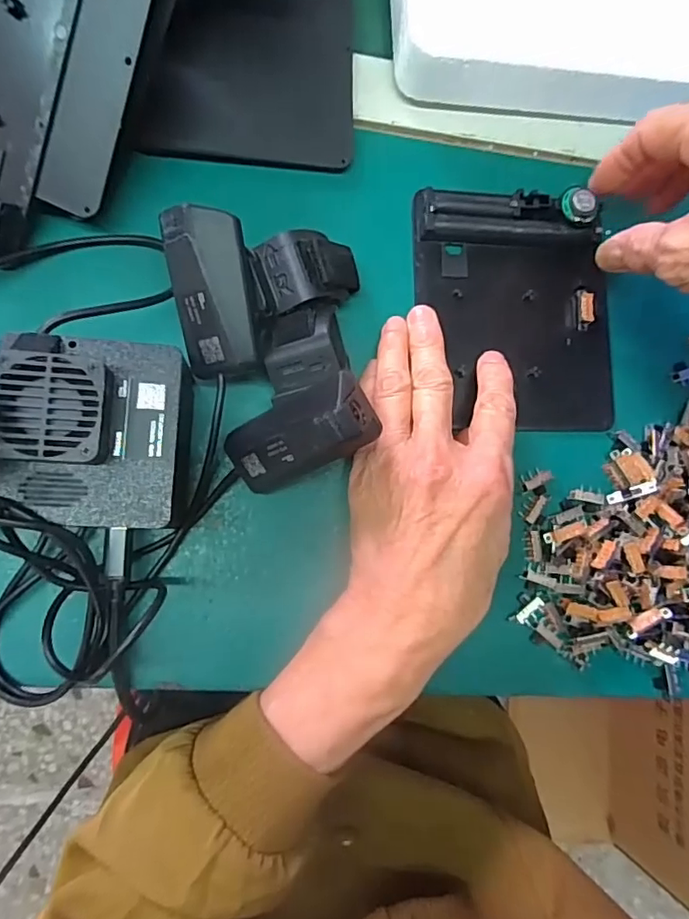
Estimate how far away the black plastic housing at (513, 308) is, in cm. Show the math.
Edges: (520, 190), (520, 430)
Real span ≈ 12.9 cm
Span in pixels = 430 − 190 = 240 px
Focal length ≈ 540 px
Depth = focal length × real span / span in pixels = 540 × 12.9 / 240 = 29.0 cm
